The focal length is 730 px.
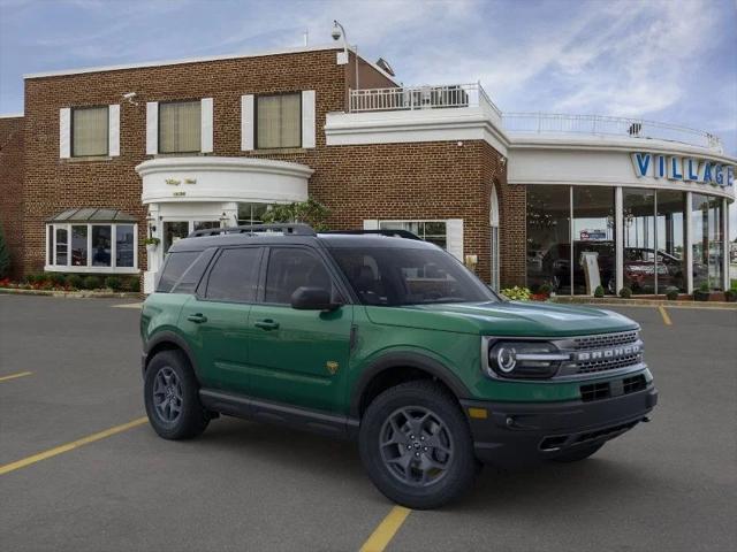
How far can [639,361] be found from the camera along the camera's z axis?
199 inches

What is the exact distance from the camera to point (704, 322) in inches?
676

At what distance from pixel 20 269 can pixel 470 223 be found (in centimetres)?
1816

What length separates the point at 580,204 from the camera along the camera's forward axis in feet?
82.6

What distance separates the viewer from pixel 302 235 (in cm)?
575

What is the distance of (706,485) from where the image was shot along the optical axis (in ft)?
17.0

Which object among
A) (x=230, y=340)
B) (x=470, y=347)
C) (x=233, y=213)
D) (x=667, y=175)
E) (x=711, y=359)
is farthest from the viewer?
(x=667, y=175)

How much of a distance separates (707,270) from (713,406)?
22344 mm

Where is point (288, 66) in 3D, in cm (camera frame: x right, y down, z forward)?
(-263, -692, 2392)

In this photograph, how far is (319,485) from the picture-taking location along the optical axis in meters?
5.16

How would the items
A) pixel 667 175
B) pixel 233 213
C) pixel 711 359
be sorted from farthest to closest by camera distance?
1. pixel 667 175
2. pixel 233 213
3. pixel 711 359

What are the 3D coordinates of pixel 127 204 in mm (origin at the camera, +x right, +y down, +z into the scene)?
(-8592, -2563, 25891)

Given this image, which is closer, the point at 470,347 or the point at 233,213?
the point at 470,347

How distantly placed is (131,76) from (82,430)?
21.8m

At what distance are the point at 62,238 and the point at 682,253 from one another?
74.8ft

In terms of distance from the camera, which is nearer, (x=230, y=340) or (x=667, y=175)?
(x=230, y=340)

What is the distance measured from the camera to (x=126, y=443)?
249 inches

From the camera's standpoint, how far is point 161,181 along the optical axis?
22.0 m

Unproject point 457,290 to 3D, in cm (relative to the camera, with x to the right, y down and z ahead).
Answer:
(71, 11, 579)

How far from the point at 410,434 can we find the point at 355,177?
60.8 feet

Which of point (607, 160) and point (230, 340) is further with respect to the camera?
point (607, 160)

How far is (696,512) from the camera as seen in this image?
4.64 meters

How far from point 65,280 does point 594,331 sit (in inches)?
955
